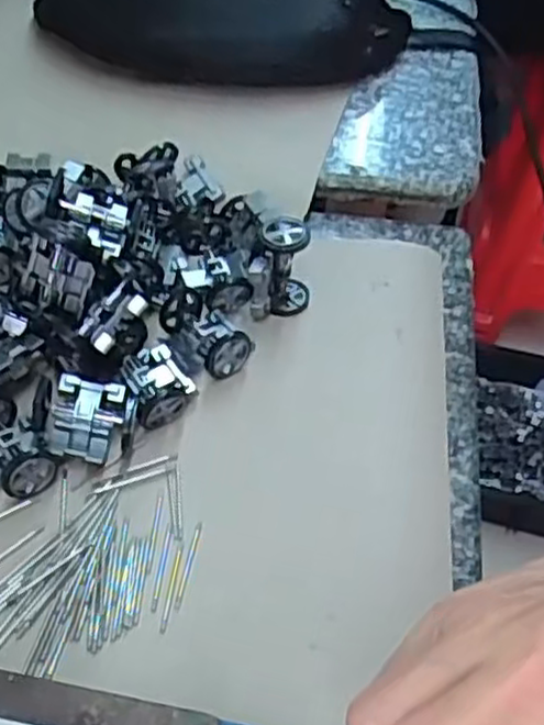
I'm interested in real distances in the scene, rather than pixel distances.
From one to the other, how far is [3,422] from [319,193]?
0.830 ft

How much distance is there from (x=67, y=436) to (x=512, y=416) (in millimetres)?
1032

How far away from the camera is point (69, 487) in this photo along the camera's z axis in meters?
0.381

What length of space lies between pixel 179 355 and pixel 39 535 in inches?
5.07

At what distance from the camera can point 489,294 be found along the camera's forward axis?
1.390 m

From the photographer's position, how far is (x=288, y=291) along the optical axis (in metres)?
0.477

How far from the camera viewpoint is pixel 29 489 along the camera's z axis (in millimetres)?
372

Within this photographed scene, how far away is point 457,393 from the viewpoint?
437 mm

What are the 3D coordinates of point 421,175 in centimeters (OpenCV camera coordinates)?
(9.3, -11.5, 53.9)

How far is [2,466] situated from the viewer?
37.7 centimetres

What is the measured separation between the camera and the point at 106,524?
0.366m

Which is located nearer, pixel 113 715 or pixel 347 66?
pixel 113 715

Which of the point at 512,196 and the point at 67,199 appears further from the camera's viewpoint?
the point at 512,196

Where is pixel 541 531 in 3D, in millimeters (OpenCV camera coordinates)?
(387, 246, 1166)

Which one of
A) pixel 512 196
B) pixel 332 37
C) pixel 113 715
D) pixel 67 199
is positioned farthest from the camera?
pixel 512 196

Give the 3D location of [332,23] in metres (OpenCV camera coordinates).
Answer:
(0.041, -0.230, 0.604)

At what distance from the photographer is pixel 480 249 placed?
1394 mm

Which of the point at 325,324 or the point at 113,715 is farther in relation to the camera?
the point at 325,324

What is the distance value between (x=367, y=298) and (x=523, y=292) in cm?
97.5

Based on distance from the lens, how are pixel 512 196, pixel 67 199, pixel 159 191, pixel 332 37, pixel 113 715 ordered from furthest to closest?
1. pixel 512 196
2. pixel 332 37
3. pixel 159 191
4. pixel 67 199
5. pixel 113 715

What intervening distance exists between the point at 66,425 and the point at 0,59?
36.3 centimetres

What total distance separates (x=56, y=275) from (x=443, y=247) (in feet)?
0.786

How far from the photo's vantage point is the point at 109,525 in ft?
1.200
